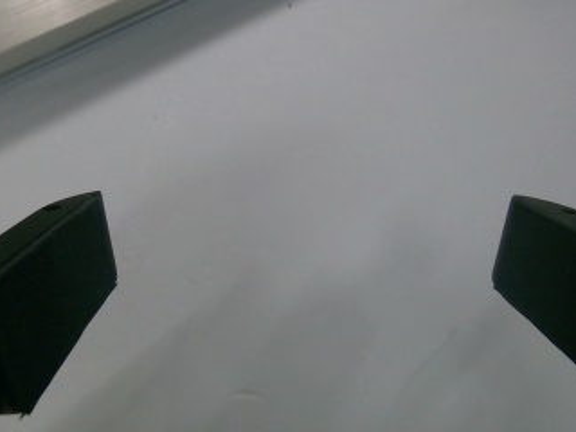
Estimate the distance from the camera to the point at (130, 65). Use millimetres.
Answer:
193 millimeters.
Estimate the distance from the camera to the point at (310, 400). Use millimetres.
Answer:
116 millimeters.
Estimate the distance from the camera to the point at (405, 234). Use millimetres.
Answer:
145 millimeters.
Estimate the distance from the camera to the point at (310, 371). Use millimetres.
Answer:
120 millimeters.
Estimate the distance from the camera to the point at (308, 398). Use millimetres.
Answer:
116 millimeters.
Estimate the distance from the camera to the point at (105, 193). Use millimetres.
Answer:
153 millimeters.
